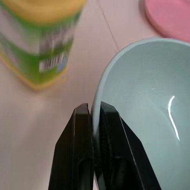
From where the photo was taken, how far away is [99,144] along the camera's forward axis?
72 millimetres

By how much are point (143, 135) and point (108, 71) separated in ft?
0.269

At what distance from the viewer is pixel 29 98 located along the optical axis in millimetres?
197

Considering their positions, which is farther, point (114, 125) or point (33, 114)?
point (33, 114)

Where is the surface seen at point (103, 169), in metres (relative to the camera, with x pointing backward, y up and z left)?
(-0.068, -0.032, -0.004)

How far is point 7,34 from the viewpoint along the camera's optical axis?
4.96 inches

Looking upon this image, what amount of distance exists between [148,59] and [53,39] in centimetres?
7.6

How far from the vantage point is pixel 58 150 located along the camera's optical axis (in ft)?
0.203

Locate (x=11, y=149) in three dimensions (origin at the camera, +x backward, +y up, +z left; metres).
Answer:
(-0.173, -0.063, 0.095)

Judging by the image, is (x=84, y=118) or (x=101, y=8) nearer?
(x=84, y=118)

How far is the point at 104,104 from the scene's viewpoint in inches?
3.18

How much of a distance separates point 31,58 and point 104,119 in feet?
0.308

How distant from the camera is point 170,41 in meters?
0.119

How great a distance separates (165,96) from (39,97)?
5.80 inches

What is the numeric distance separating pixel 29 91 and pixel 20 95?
0.042 ft

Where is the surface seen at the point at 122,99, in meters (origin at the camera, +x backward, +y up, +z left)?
(-0.134, -0.004, -0.023)

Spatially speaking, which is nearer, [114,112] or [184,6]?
[114,112]

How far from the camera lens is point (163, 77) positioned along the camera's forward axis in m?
0.143

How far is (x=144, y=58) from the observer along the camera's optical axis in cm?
12.4

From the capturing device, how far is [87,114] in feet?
0.236

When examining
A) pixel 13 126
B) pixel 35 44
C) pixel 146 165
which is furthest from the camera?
pixel 13 126

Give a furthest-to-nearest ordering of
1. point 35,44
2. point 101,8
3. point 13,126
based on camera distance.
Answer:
point 101,8 > point 13,126 > point 35,44

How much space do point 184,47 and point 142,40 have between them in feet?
0.137
